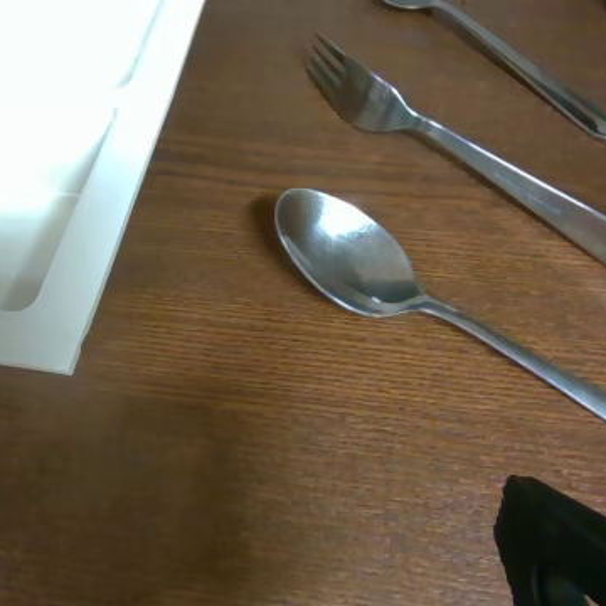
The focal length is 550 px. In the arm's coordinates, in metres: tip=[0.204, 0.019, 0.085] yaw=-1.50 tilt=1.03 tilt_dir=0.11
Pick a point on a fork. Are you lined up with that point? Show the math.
Fork: at (366, 101)
Spot straight below the gripper: (253, 576)
Error right in the image: about 0.060 m
Error up in the image: about 0.207 m
Image right, in the arm's axes = (cos(yaw), sin(yaw)) = (cos(-1.50), sin(-1.50)) = (0.071, -0.997)
Image up, in the arm's axes = (-sin(yaw), cos(yaw)) = (0.997, 0.071)
Move = error right * image right + error up * image up = 0.060 * (0.071, -0.997) + 0.207 * (0.997, 0.071) = (0.211, -0.045) m
New position = tip + move = (0.204, 0.019) + (0.211, -0.045) = (0.415, -0.026) m
Length of the move = sqrt(0.211^2 + (-0.045)^2) = 0.216 m
Lined up (within 0.02 m)? 0.216 >= 0.02, so no
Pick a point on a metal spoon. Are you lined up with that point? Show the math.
Metal spoon: at (576, 108)
Spot straight below the gripper: (253, 576)
Error right in the image: about 0.165 m
Error up in the image: about 0.209 m
Image right, in the arm's axes = (cos(yaw), sin(yaw)) = (cos(-1.50), sin(-1.50)) = (0.071, -0.997)
Image up, in the arm's axes = (-sin(yaw), cos(yaw)) = (0.997, 0.071)
Move = error right * image right + error up * image up = 0.165 * (0.071, -0.997) + 0.209 * (0.997, 0.071) = (0.220, -0.150) m
New position = tip + move = (0.204, 0.019) + (0.220, -0.150) = (0.424, -0.131) m
Length of the move = sqrt(0.220^2 + (-0.150)^2) = 0.266 m
Lined up (within 0.02 m)? 0.266 >= 0.02, so no
